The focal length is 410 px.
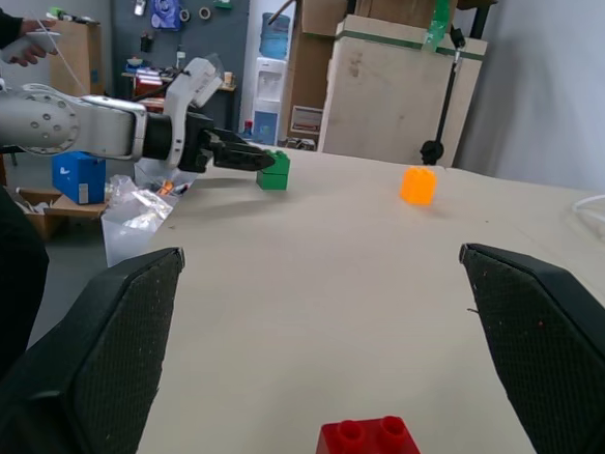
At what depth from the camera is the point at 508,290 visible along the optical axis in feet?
0.269

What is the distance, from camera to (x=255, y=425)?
7.25 inches

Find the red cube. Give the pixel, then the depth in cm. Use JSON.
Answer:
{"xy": [374, 446], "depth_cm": 13.7}

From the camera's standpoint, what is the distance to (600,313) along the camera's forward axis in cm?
6.5

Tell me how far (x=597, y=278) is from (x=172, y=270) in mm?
434

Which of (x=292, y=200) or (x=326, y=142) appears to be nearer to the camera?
(x=292, y=200)

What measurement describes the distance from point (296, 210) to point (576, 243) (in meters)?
0.340

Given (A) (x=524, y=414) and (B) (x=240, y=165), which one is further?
(B) (x=240, y=165)

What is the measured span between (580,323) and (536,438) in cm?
2.5

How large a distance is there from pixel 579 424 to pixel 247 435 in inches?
5.80

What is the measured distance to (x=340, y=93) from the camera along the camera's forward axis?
1250 mm

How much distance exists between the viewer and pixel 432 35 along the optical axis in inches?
46.13

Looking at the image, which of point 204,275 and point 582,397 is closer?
point 582,397

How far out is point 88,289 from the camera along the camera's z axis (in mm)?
73

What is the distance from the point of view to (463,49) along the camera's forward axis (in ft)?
3.901

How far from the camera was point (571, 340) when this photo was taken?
64 millimetres

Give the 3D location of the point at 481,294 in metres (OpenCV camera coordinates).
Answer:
(0.042, 0.016, 0.095)

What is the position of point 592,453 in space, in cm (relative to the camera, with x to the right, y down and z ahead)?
(4.4, 3.4, 6.0)
